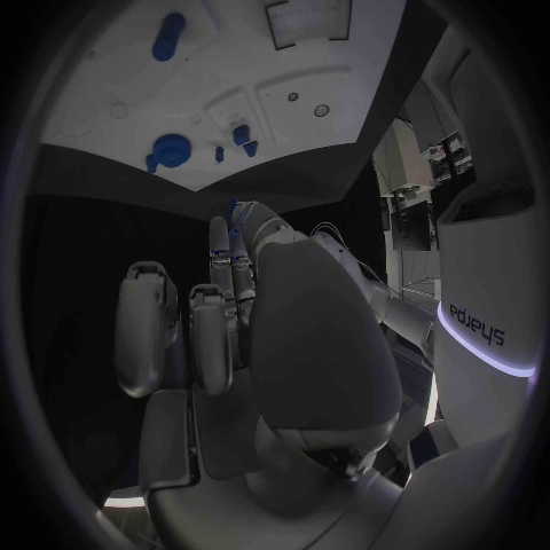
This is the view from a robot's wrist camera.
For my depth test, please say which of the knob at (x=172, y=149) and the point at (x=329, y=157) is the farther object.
point at (x=329, y=157)

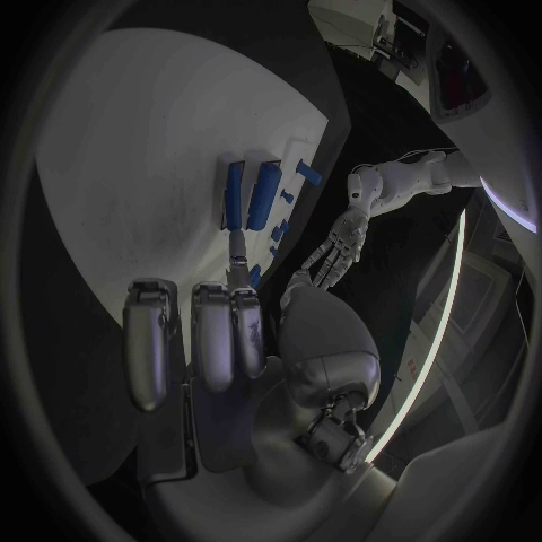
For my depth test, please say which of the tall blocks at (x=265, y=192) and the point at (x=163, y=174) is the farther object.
tall blocks at (x=265, y=192)

